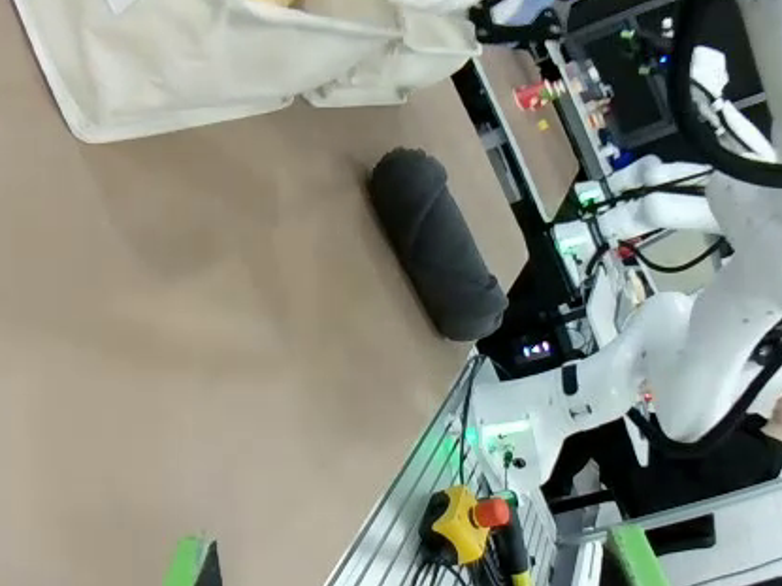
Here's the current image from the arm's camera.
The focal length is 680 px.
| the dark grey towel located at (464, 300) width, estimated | 8 cm |
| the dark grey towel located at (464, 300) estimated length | 21 cm |
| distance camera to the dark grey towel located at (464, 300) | 69 cm |
